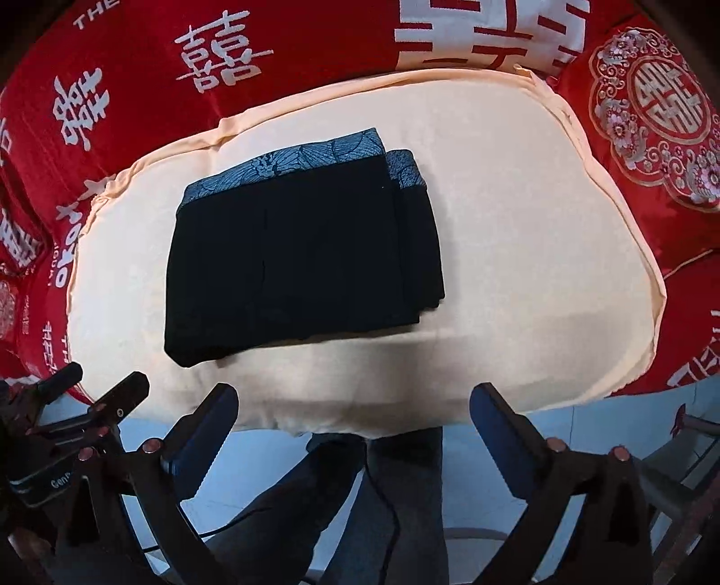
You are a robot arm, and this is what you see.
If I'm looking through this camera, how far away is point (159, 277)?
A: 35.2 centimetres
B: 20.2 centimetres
A
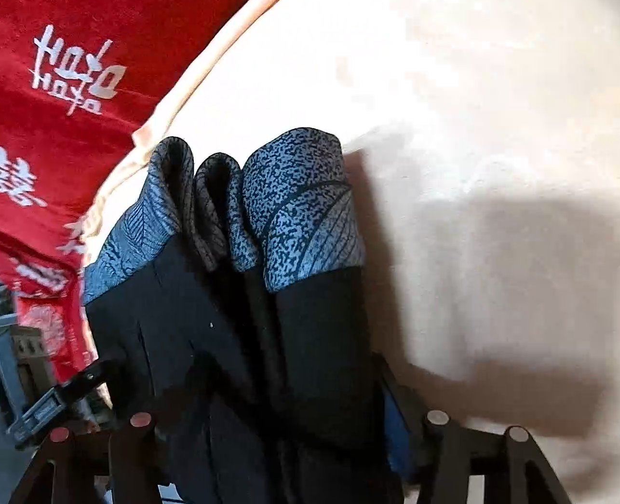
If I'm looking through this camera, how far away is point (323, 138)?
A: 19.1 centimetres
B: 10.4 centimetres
B
